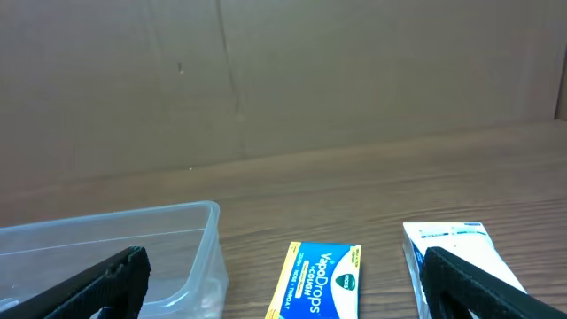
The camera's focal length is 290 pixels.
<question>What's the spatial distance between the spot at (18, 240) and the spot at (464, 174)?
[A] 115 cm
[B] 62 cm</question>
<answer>B</answer>
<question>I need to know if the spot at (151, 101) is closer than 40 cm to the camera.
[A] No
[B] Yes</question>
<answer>A</answer>
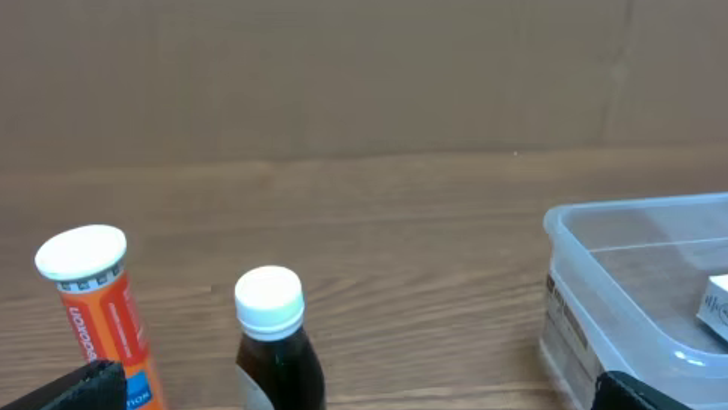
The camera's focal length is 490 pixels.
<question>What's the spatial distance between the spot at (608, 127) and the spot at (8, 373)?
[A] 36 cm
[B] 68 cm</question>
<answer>B</answer>
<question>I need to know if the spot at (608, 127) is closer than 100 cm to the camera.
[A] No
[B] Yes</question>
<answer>B</answer>
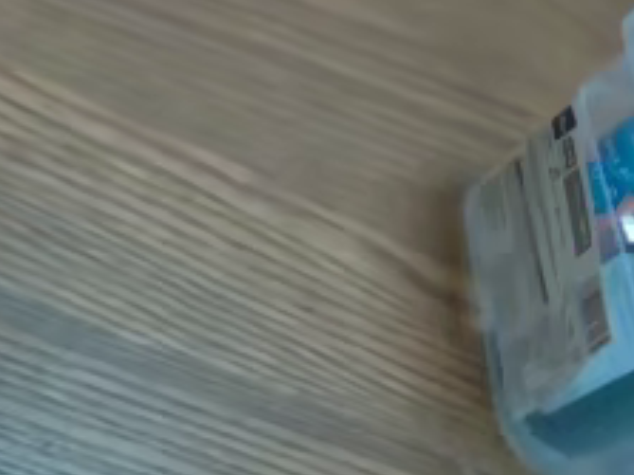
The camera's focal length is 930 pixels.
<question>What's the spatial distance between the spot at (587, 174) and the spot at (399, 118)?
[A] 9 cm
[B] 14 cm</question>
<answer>A</answer>
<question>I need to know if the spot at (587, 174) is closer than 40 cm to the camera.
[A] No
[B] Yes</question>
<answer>B</answer>
